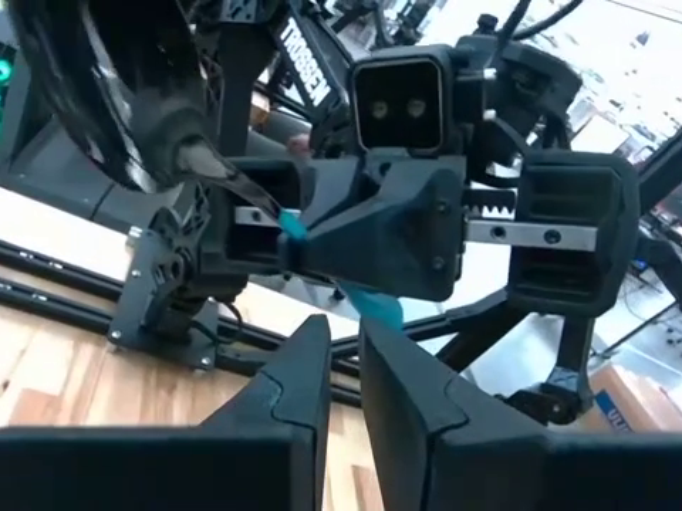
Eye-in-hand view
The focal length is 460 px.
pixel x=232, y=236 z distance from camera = 10.0 inches
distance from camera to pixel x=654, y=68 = 163.4 inches
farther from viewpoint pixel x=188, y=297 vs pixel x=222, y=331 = Pixel x=222, y=331
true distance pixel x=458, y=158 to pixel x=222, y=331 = 18.6 inches
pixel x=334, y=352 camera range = 23.7 inches
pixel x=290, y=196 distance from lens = 9.8 inches
